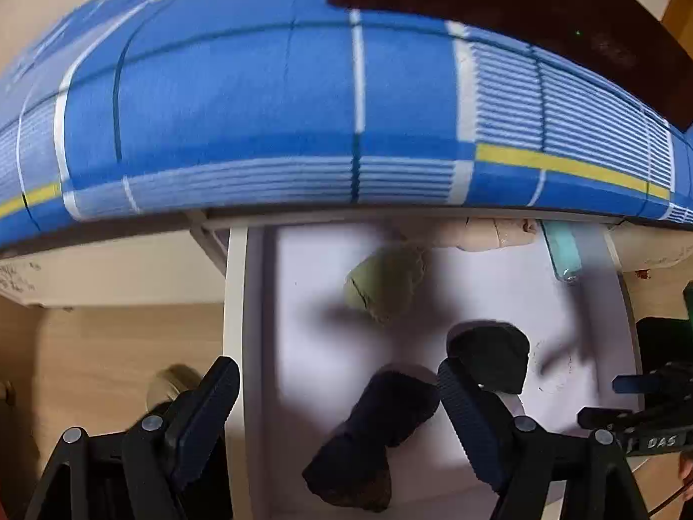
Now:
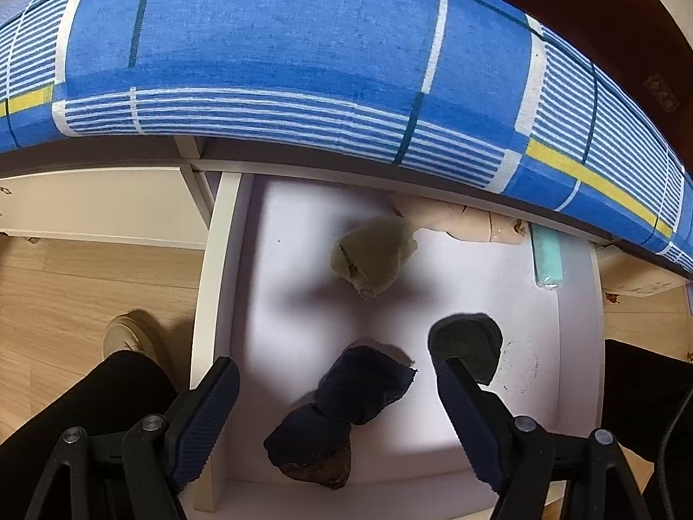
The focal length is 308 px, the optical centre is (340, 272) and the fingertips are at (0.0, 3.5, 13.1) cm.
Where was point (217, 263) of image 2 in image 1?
[237, 310]
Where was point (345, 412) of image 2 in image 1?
[375, 436]
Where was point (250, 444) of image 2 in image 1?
[290, 476]
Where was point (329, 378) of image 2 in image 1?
[358, 406]
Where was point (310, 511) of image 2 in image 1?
out of view
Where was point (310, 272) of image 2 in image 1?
[327, 308]
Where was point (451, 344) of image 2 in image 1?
[471, 354]
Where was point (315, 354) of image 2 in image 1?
[344, 385]
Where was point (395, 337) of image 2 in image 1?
[419, 357]
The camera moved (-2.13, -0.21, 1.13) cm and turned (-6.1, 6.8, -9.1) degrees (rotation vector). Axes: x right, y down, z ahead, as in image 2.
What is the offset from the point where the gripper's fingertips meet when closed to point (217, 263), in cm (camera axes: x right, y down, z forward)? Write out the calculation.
Same point in image 1: (237, 310)
Lens distortion: small
Without the rotation = (237, 310) rotated by (6.1, -6.8, 9.1) degrees = (193, 258)
Shift in x = 193 - 217 = -24 px
Pixels from centre = 193 - 340 = -147 px
Depth = (focal length · move right - pixels from centre · move ahead) / shift = (308 · (-2.13) - (-147) · 1.13) / (-24) = (-656.04 - (-166.11)) / (-24) = -489.93 / (-24) = 20.4 cm
Right of the camera ≈ -8.6 cm
Down from the camera ≈ -0.6 cm
From the fingertips = (right, down, depth) - fingertips = (-8.6, -0.6, 20.4) - (0.0, 3.5, 13.1) = (-8.6, -4.1, 7.3) cm
Between the fingers? no
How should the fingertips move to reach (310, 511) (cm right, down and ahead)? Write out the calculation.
Same point in image 1: out of view, so can't triangulate
Depth by eye ≈ 19.9 cm
Right of the camera ≈ -2.5 cm
Down from the camera ≈ 20.0 cm
From the fingertips = (right, down, depth) - fingertips = (-2.5, 20.0, 19.9) - (0.0, 3.5, 13.1) = (-2.5, 16.5, 6.8) cm
Between the fingers? no
